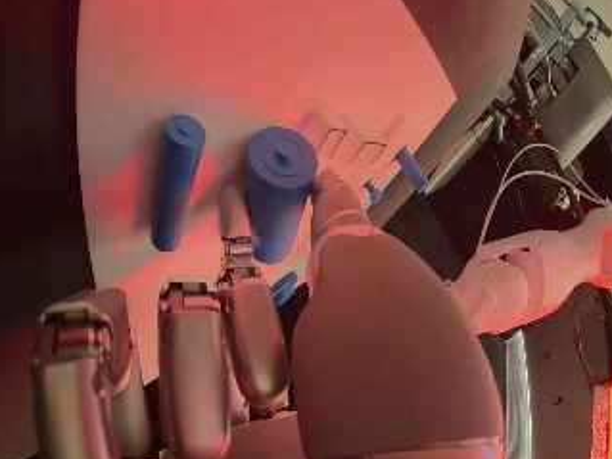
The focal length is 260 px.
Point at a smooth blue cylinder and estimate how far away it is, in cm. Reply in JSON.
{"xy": [183, 137], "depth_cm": 7.6}
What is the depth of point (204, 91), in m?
0.081
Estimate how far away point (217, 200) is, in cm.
13.5
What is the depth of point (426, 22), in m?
0.124
